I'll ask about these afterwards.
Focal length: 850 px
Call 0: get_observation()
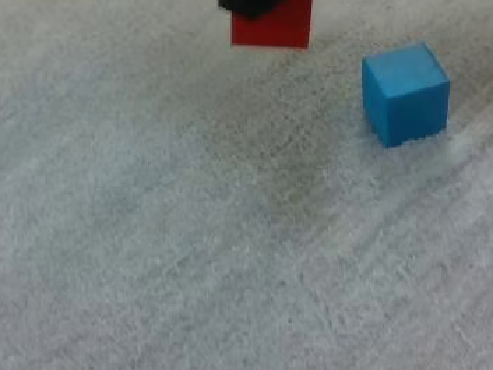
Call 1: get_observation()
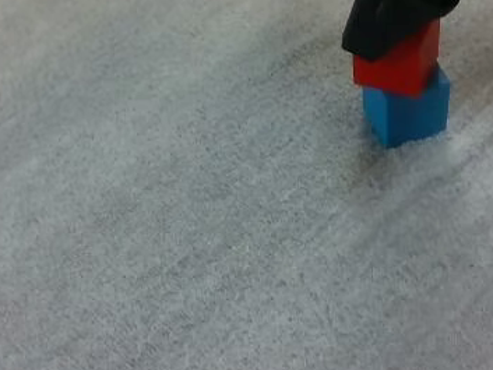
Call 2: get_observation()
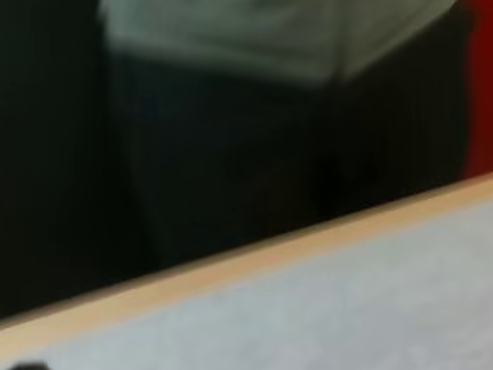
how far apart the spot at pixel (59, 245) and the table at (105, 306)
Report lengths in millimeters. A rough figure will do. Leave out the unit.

271

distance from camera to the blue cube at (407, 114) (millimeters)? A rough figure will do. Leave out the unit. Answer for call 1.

441

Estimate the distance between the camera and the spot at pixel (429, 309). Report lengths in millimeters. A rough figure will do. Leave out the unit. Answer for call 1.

385

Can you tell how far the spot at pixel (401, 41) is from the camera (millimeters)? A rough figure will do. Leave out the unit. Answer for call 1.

402

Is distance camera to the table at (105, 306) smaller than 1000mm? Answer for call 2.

Yep.

